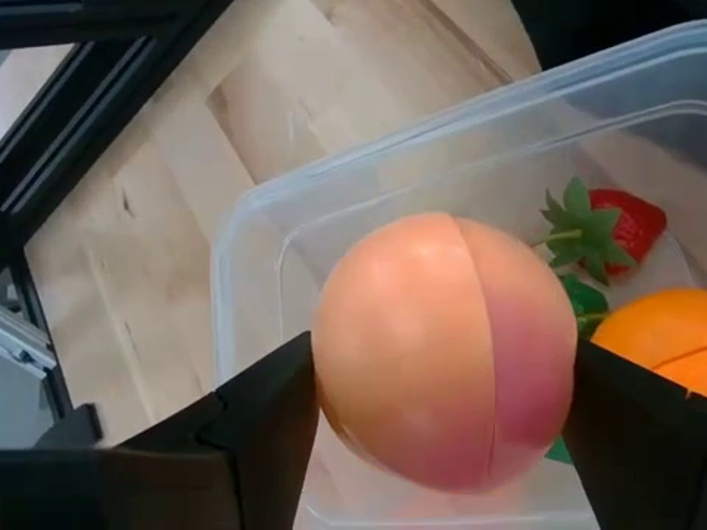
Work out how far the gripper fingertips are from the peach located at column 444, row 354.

3.2cm.

